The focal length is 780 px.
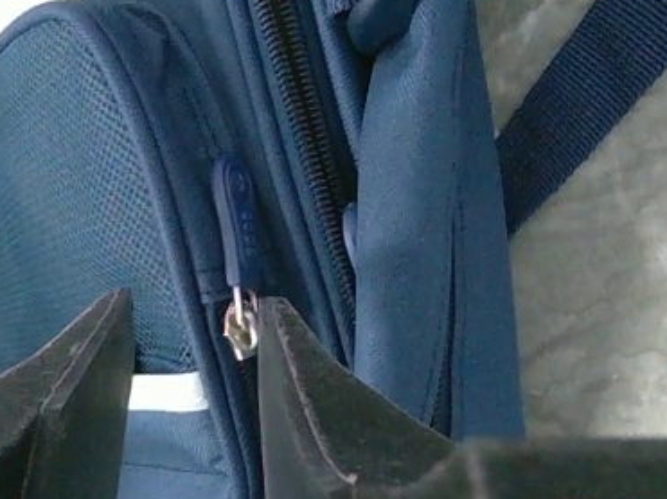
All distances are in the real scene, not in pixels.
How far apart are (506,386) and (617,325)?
44mm

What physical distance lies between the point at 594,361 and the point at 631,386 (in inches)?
0.41

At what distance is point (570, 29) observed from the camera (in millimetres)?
199

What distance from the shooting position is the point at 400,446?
80mm

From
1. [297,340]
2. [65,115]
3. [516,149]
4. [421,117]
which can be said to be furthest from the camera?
[516,149]

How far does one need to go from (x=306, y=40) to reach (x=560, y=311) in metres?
0.10

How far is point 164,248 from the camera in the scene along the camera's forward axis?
0.17m

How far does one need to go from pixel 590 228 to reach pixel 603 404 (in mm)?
44

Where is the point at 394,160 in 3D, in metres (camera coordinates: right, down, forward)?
(0.011, -0.017, 0.151)

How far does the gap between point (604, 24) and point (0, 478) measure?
17.2 centimetres

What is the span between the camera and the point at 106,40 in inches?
6.76

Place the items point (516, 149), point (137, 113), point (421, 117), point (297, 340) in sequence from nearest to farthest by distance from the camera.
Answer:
point (297, 340)
point (421, 117)
point (137, 113)
point (516, 149)

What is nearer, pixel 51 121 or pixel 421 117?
pixel 421 117

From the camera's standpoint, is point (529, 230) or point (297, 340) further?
point (529, 230)

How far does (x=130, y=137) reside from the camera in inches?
6.70

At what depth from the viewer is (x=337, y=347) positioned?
0.17m

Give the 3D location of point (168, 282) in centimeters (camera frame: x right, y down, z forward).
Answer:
(-3.8, 0.7, 17.4)

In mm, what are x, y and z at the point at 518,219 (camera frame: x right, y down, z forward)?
(47, -8, 213)

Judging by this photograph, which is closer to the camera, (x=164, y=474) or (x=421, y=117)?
(x=421, y=117)

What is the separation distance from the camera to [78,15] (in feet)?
0.58

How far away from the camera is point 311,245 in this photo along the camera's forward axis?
16.8 centimetres

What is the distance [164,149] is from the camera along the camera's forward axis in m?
0.17
